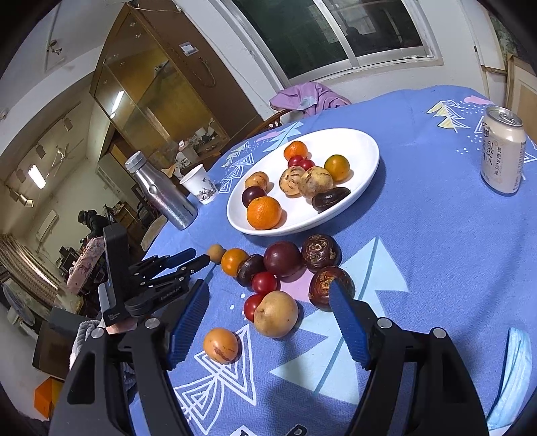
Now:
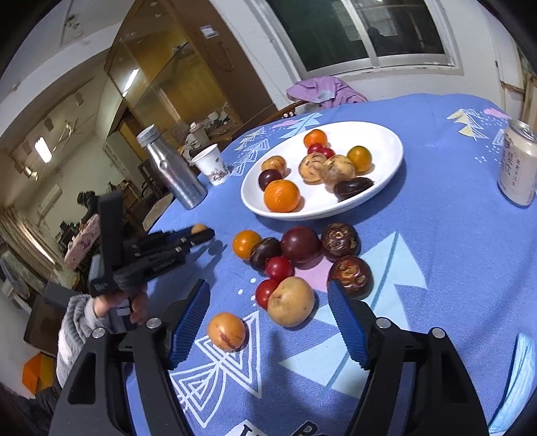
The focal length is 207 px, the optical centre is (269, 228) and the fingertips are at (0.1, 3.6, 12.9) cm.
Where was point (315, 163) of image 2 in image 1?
[294, 176]
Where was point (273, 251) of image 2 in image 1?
[257, 267]
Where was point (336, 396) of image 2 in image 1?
[324, 401]
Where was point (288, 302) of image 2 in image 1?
[271, 316]
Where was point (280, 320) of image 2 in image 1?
[265, 333]
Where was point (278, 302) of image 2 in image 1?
[261, 316]
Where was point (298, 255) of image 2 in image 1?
[280, 270]
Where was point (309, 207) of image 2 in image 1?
[291, 221]
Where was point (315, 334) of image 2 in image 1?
[302, 343]
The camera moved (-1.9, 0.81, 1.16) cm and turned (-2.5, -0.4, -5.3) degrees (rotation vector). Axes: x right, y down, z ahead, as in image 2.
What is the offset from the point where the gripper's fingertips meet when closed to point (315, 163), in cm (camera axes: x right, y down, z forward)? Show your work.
In image 1: (294, 176)
Lens distortion: too large to triangulate
Estimated depth ~ 26.9 cm
Right of the camera ~ 6.3 cm
Down from the camera ~ -9.0 cm
From the fingertips = (right, down, depth) - fingertips = (6.3, -9.0, 26.9) - (0.1, 3.6, 12.9) = (6.2, -12.6, 14.0) cm
Would the fingertips close on that exact spot? no
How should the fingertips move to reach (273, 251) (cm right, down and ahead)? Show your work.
In image 1: (257, 267)
Lens distortion: small
With the camera's turn undone = (257, 267) rotated by (2.5, 0.4, 5.3) degrees = (255, 257)
Shift in x = 255 - 273 = -18 px
Pixels from centre = 255 - 269 = -14 px
Depth = (focal length * move right - pixels from centre * move ahead) / shift = (207 * (-1.9) - (-14) * 1.16) / (-18) = (-393.3 - (-16.24)) / (-18) = -377.06 / (-18) = 20.9 cm
Right of the camera = (x - centre x) * depth / focal length = (273 - 269) * 20.9 / 207 = 0.4 cm
Down from the camera = (y - centre y) * depth / focal length = (251 - 228) * 20.9 / 207 = 2.3 cm
From the fingertips = (right, down, depth) - fingertips = (0.4, 2.3, 20.9) - (0.1, 3.6, 12.9) = (0.3, -1.3, 8.0) cm
Would the fingertips close on that exact spot? no
